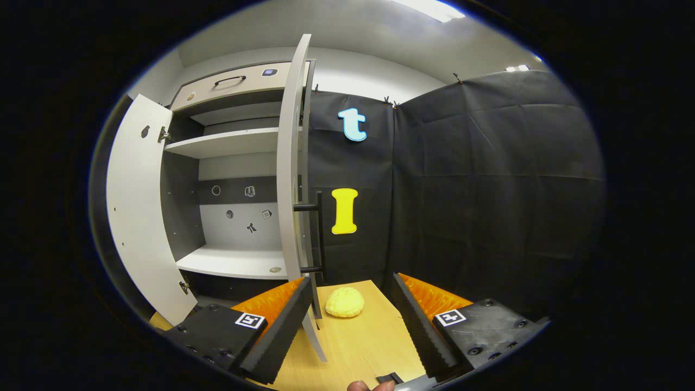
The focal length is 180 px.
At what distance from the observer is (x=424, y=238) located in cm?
96.4

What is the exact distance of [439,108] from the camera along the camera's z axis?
80.3 cm

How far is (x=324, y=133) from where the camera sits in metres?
1.067

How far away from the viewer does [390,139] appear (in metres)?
1.243

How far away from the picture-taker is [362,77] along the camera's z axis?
4.022 feet

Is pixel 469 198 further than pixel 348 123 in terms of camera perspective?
No

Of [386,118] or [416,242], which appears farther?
[386,118]

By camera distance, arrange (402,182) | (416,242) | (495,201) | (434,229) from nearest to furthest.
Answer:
(495,201)
(434,229)
(416,242)
(402,182)

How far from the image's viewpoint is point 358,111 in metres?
1.156

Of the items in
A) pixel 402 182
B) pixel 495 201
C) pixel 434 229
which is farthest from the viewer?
pixel 402 182

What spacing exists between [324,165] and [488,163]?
925mm

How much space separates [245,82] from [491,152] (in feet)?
3.270

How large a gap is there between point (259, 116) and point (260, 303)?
76.6 centimetres

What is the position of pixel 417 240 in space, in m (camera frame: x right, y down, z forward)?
(0.439, 0.295, 1.016)

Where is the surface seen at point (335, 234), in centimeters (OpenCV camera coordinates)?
(-8.6, 26.0, 111.3)

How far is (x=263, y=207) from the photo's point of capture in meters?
0.708

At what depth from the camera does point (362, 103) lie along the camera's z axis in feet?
3.835

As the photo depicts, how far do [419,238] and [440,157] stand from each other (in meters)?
0.571

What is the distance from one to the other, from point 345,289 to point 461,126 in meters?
1.079

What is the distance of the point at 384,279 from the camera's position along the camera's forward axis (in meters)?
1.287

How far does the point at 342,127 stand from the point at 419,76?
154.2 centimetres

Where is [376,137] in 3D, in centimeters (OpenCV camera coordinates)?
(20.7, -51.8, 120.2)
